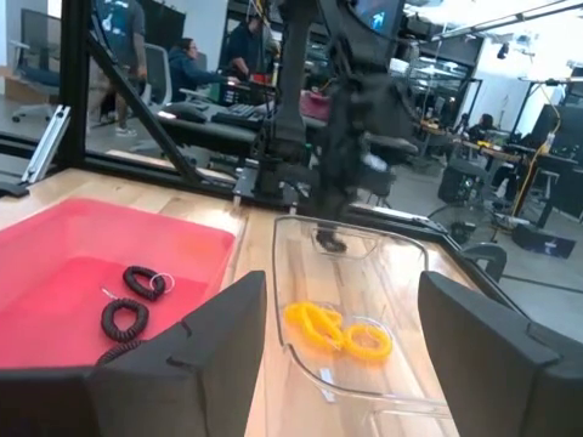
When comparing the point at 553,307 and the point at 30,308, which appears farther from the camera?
the point at 553,307

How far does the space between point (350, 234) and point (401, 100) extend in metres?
0.31

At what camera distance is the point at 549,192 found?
4.30 metres

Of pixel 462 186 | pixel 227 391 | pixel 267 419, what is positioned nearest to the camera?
pixel 227 391

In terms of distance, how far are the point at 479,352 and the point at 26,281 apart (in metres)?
0.41

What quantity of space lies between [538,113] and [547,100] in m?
0.18

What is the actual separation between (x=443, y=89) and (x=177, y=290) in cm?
519.8

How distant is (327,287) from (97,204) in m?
0.29

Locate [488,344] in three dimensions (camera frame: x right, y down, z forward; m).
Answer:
(0.037, 0.023, 0.071)

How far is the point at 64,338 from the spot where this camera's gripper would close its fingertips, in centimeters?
31.3

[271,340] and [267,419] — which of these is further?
[271,340]

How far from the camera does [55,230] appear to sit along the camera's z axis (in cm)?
39.9

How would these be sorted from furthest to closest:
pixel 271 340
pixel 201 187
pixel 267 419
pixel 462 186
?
pixel 462 186
pixel 201 187
pixel 271 340
pixel 267 419

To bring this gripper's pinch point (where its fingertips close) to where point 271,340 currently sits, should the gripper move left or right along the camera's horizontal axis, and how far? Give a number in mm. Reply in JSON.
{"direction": "left", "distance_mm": 36}

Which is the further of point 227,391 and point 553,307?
point 553,307

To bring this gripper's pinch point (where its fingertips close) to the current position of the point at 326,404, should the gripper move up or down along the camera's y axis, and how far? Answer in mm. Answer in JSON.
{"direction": "down", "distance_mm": 136}

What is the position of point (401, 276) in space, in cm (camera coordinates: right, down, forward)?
(16.7, 8.7, 58.7)

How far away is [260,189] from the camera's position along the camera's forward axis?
2.501ft

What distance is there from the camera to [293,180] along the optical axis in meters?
0.75

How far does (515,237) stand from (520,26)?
2.50 metres

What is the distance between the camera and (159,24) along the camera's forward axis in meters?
3.94

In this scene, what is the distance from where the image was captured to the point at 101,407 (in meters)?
0.04

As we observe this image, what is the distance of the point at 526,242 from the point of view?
3.98 meters

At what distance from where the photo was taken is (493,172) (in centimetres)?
443.3

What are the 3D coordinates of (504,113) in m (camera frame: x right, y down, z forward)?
(2.680, -1.320, 4.794)

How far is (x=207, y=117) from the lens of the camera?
115.7 cm

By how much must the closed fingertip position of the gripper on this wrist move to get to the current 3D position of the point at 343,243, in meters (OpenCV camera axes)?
(0.073, 0.024, 0.565)
